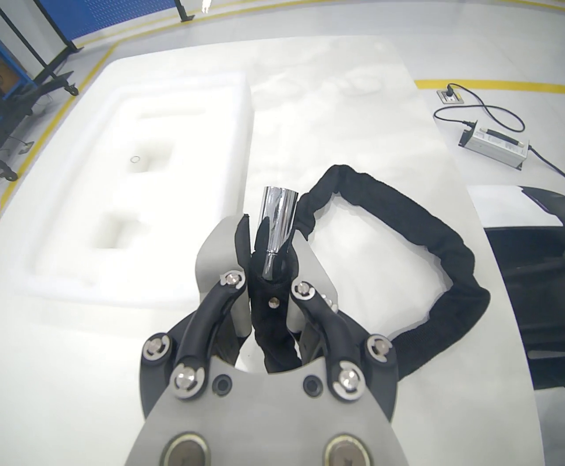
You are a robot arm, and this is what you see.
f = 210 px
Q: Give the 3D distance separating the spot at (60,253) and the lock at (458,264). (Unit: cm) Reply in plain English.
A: It comes to 35.3 cm.
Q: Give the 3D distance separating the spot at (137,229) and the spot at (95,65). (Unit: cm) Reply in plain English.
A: It comes to 306.5 cm.
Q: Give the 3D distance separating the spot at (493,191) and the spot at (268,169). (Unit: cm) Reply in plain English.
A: It comes to 58.6 cm.
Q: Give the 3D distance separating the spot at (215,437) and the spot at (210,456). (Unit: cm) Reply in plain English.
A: It comes to 0.4 cm.
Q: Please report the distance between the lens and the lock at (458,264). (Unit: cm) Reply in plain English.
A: That's 16.5 cm.
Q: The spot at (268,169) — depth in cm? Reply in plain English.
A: 25.9 cm.
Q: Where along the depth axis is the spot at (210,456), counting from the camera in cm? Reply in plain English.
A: It's 4.9 cm away.
